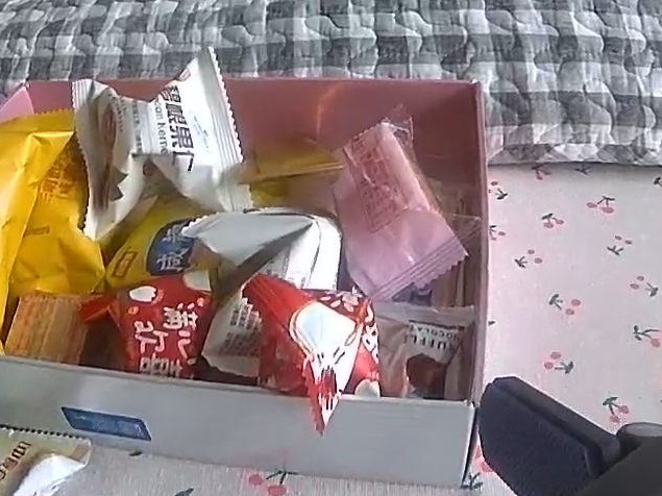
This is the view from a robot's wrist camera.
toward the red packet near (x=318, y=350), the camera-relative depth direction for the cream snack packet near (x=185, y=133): closer
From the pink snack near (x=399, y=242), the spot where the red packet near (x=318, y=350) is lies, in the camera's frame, 3.6 centimetres to the left, 2.7 centimetres down and 6.0 centimetres back.
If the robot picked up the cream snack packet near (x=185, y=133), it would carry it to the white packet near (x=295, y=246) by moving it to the right in the frame.
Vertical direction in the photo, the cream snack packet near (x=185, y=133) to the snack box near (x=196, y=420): down.
